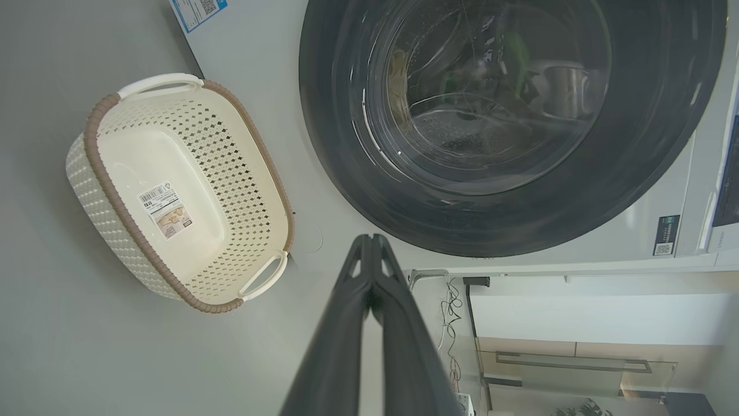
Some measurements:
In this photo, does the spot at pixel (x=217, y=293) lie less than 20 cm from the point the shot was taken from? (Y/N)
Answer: N
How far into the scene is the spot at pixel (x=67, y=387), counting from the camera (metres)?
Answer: 0.32 m
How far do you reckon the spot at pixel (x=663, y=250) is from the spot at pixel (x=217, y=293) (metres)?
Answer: 0.61 m
